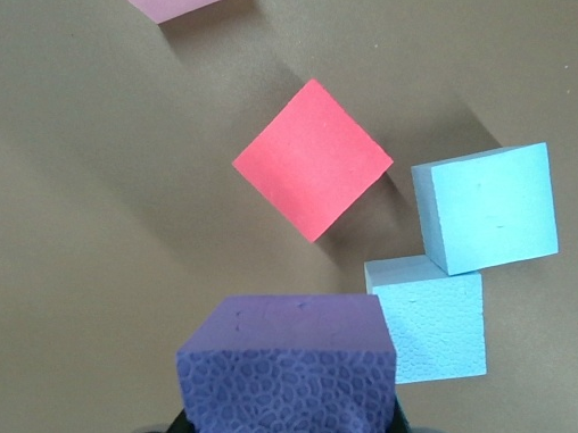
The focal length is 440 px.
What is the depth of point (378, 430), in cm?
12.1
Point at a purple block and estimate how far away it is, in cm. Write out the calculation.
Location: (287, 375)
Edge pixels: (186, 409), (393, 406)
Size in pixels = sqrt((393 - 186)^2 + (409 - 406)^2) = 207 px
Physical size: about 5.8 cm
Distance from the camera = focal length * physical size / size in pixels = 440 * 5.8 / 207 = 12.3 cm
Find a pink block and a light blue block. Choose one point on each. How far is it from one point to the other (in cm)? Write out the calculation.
Pink block: pixel (312, 163), depth: about 23.1 cm
Light blue block: pixel (484, 202), depth: about 23.2 cm
Gap in the image plane: about 9.3 cm
Depth gap = 23.2 - 23.1 = 0.1 cm
Distance = sqrt(gap in the image plane^2 + depth gap^2) = sqrt(9.3^2 + 0.1^2) = 9.3 cm
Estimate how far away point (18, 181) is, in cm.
29.4
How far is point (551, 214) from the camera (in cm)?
23.3
